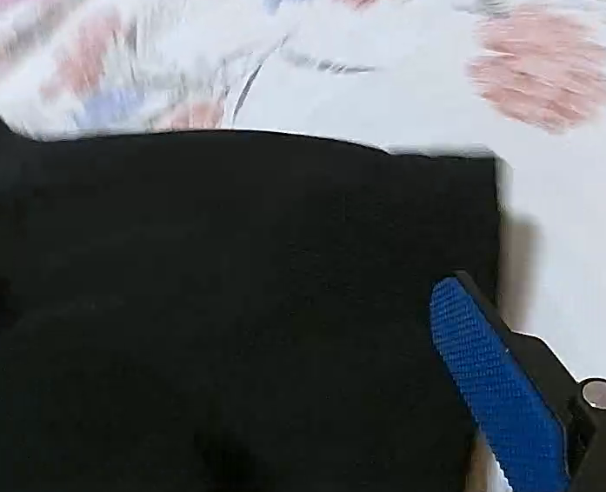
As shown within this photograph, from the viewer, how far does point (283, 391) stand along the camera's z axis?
0.573ft

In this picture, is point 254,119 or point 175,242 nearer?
point 175,242

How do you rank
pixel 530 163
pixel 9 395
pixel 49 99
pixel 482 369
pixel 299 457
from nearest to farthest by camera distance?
pixel 482 369 < pixel 299 457 < pixel 9 395 < pixel 530 163 < pixel 49 99

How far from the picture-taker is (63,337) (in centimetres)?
20.3

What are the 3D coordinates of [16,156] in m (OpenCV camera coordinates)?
(-0.172, -0.050, 0.289)

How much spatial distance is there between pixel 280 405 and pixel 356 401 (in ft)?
0.081

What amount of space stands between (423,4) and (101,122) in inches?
9.32

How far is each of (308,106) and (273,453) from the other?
0.651ft

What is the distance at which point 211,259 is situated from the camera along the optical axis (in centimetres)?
21.0

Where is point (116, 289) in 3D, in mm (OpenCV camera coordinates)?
(-77, 20, 215)

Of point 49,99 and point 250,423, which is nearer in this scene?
point 250,423

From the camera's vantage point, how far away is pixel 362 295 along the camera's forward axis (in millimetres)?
186

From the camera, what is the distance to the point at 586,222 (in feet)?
0.691

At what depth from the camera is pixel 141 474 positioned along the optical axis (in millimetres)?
167

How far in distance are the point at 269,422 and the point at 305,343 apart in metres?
0.030

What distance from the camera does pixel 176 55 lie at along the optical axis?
0.371 metres

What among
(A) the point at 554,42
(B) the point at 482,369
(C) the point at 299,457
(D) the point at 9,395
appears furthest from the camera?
(A) the point at 554,42

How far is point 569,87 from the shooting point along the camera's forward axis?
256 mm

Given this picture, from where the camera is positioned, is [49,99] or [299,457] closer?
[299,457]

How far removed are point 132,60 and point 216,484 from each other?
32.8 cm

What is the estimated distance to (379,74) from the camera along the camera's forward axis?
0.988ft

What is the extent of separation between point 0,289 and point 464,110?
0.829 ft

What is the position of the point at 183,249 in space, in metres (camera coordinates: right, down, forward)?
(-0.049, 0.002, 0.218)
